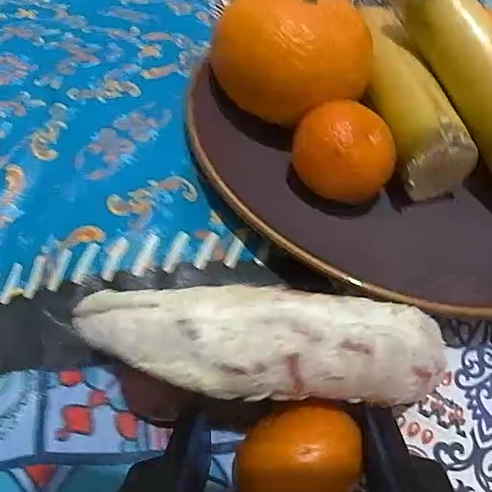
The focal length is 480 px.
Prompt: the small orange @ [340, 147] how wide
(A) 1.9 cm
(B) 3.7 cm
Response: B

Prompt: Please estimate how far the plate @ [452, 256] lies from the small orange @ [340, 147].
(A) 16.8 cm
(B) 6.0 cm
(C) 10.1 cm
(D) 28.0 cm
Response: B

